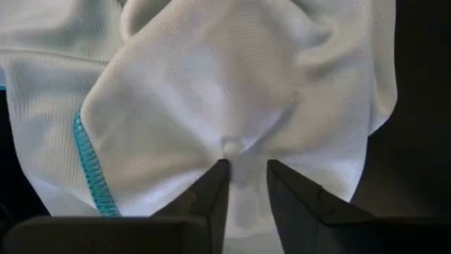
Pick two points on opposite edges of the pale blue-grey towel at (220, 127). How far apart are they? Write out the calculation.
True size ≈ 19.1 cm
Edge pixels: (12, 127), (378, 127)
Apparent size = 378 - 12 = 366 px
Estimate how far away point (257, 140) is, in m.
0.118
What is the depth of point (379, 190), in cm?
12.9
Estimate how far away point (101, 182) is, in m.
0.115
